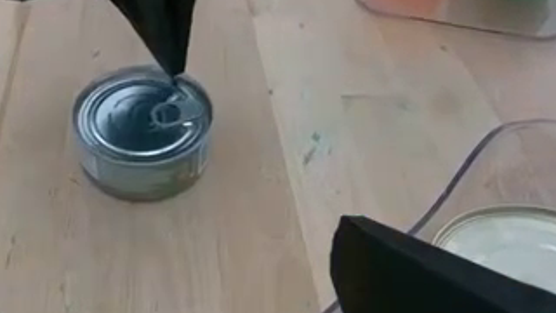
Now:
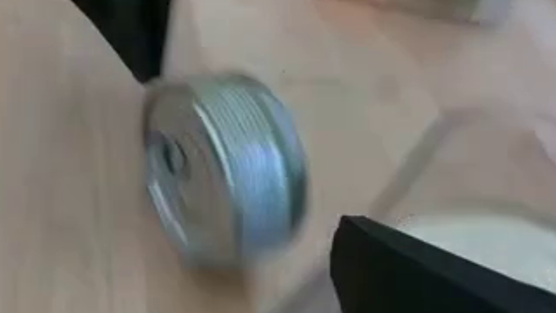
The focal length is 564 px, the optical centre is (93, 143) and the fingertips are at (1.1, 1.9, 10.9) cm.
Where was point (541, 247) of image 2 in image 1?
out of view
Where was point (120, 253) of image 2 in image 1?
[198, 256]
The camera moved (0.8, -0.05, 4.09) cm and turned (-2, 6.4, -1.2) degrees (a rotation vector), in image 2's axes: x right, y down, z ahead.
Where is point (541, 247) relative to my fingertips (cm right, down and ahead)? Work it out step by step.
Same point in image 1: out of view, so can't triangulate
Estimated depth: about 17.4 cm
Right of the camera: about 14.0 cm
Down from the camera: about 3.3 cm
Offset = (right, down, depth) - fingertips = (14.0, 3.3, 17.4) - (1.1, 1.9, 10.9) = (12.9, 1.4, 6.5) cm
Between the fingers? no
